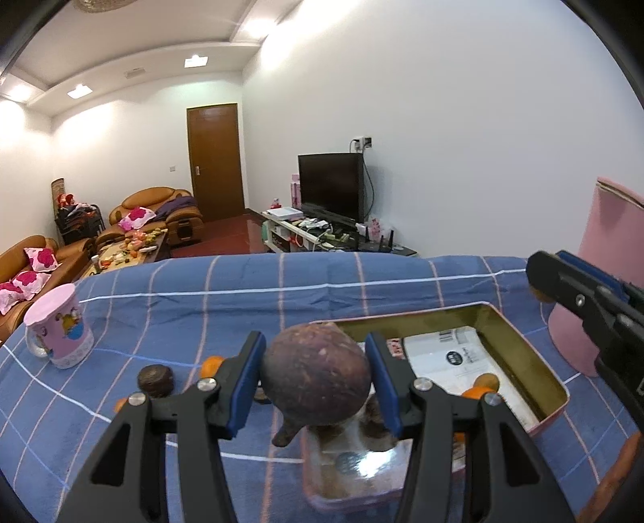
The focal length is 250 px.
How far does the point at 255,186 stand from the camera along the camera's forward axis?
362.3 cm

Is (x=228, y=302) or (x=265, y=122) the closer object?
(x=228, y=302)

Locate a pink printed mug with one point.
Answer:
(60,331)

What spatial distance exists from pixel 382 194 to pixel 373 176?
13.8cm

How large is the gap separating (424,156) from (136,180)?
4007 millimetres

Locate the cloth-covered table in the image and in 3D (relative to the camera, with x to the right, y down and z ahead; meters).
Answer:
(322, 281), at (0.008, 0.008, 0.267)

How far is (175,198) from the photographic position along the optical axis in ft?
9.991

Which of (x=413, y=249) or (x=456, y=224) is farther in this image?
(x=413, y=249)

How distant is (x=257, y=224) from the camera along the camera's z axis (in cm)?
365.6

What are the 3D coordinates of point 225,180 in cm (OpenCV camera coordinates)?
(-154.4, -161.7, 382.4)

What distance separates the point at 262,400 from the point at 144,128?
4433 millimetres

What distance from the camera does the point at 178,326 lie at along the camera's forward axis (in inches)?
10.03

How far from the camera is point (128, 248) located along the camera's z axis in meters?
1.502

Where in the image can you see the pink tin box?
(557, 396)

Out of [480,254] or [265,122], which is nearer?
[480,254]

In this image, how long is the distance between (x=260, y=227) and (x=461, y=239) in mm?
2937

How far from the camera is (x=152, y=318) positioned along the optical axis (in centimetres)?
26.0

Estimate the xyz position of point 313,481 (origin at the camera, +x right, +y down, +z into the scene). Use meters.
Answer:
(-0.001, 0.136, 0.120)

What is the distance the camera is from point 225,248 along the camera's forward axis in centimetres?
278.7

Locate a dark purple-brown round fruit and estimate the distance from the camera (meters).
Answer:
(316, 371), 0.084 meters

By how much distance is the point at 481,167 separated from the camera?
2.744 ft
